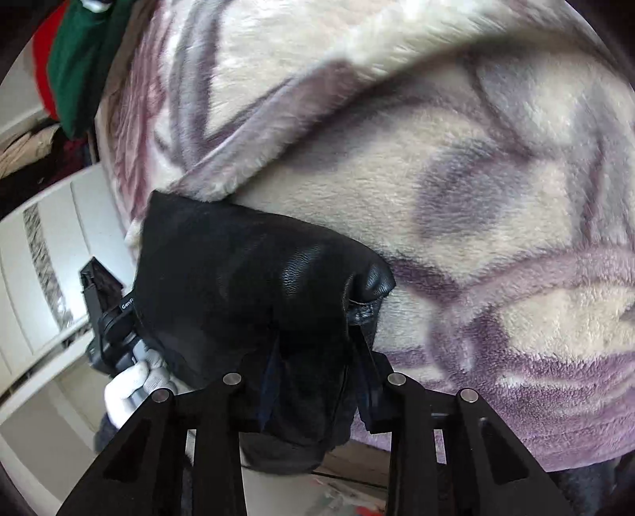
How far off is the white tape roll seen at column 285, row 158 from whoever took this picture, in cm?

No white tape roll in view.

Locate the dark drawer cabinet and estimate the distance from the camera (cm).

Dark drawer cabinet not found.

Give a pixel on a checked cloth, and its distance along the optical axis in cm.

No checked cloth in this image.

